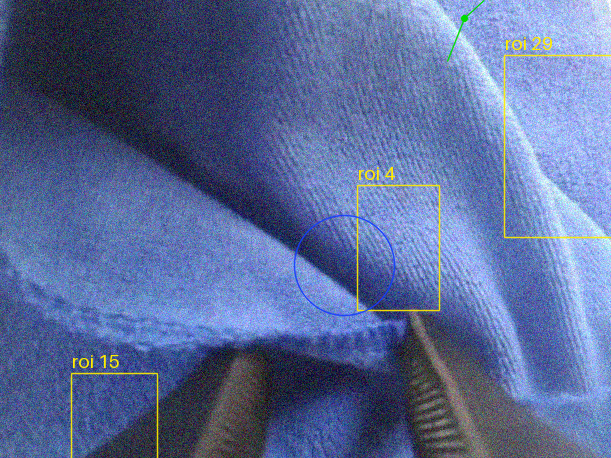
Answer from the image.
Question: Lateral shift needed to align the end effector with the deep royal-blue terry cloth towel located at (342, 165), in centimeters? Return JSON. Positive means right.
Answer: {"right_cm": 0.1}

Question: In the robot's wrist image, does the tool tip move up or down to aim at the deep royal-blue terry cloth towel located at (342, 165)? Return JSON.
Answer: {"value": "up"}

